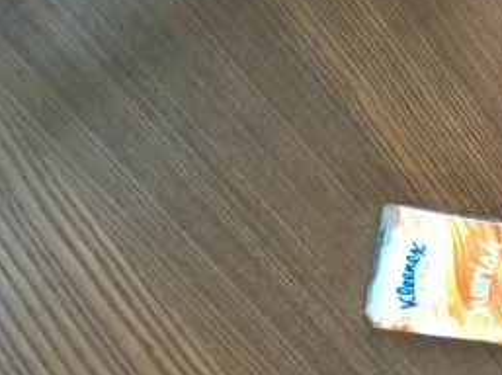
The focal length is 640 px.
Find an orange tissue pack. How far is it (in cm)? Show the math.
Location: (463, 268)
Opposite edges: (452, 336), (471, 218)
Size in the image = sqrt((471 - 452)**2 + (336 - 218)**2) = 120 px
True size ~ 5.0 cm
Depth = focal length * true size / size in the image = 640 * 5.0 / 120 = 26.7 cm
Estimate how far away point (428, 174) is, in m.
0.290
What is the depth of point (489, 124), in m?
0.291
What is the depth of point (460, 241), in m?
0.263
